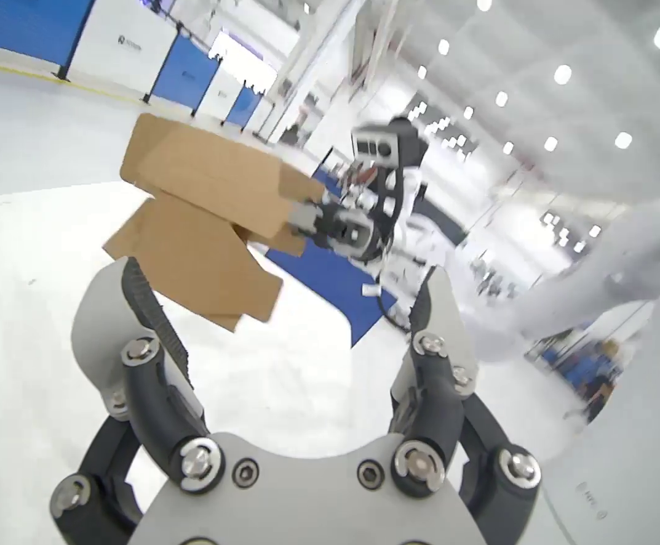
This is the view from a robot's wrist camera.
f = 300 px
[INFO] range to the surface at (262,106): 5.8 m
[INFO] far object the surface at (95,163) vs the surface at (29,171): the surface at (95,163)
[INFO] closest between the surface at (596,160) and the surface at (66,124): the surface at (66,124)
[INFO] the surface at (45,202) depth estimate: 0.4 m
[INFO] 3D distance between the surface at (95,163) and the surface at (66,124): 0.5 m
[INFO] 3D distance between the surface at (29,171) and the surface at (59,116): 1.0 m
